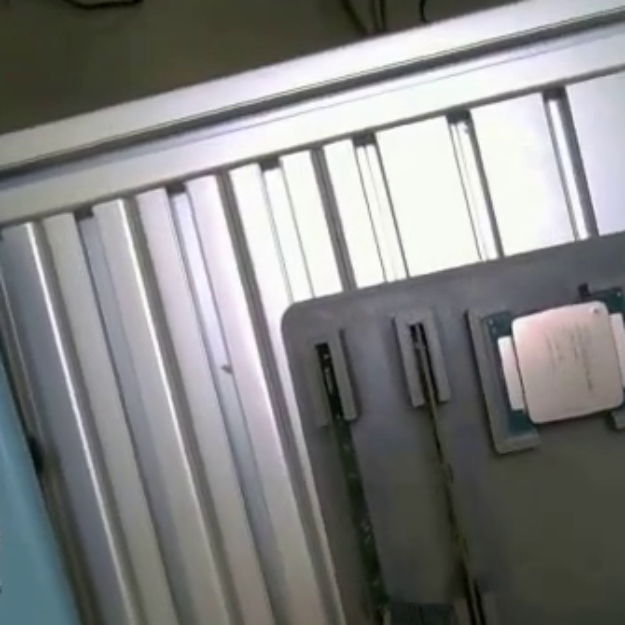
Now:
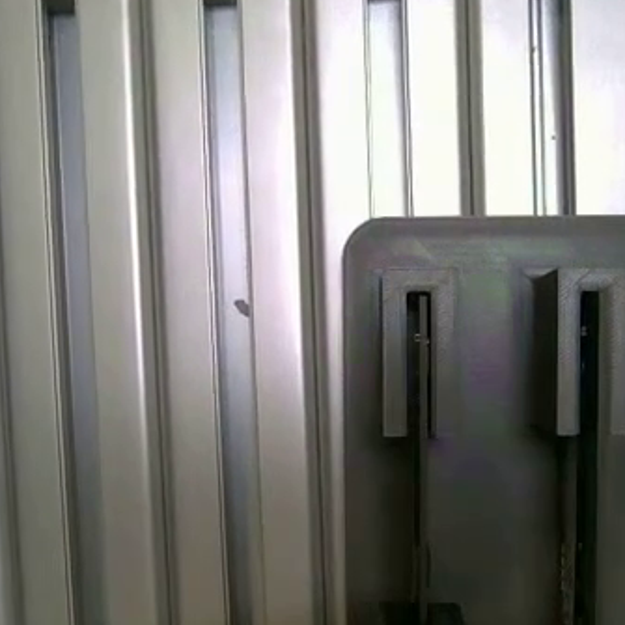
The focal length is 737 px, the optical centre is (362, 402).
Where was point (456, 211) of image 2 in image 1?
[340, 289]
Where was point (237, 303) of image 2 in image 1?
[223, 367]
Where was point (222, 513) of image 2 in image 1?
[241, 494]
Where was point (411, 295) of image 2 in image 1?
[318, 346]
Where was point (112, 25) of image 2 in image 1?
[117, 222]
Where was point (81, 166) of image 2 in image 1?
[115, 307]
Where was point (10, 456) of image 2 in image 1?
[108, 486]
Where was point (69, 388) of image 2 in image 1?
[135, 439]
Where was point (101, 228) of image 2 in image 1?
[135, 341]
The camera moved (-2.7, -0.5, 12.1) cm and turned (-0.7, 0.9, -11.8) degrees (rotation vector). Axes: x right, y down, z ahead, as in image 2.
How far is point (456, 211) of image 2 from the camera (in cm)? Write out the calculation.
Same point in image 1: (340, 289)
Lens distortion: small
Corrected for the turn = (340, 289) rotated by (0.7, -0.9, 11.8) degrees = (353, 276)
Disparity in x = 353 − 456 = -103 px
Pixels from centre = 353 − 362 = -9 px
Depth = (focal length × move right − pixels from centre × move ahead) / disparity = (737 × (-2.7) − (-9) × 12.1) / (-103) = (-1989.9 − (-108.9)) / (-103) = -1881 / (-103) = 18.3 cm
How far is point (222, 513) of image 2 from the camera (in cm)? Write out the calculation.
Same point in image 1: (241, 494)
Lens distortion: small
Corrected for the turn = (241, 494) rotated by (0.7, -0.9, 11.8) degrees = (214, 457)
Disparity in y = 457 − 513 = -56 px
Pixels from centre = 457 − 402 = 55 px
Depth = (focal length × move down − pixels from centre × move ahead) / disparity = (737 × (-0.5) − 55 × 12.1) / (-56) = (-368.5 − 665.5) / (-56) = -1034 / (-56) = 18.5 cm
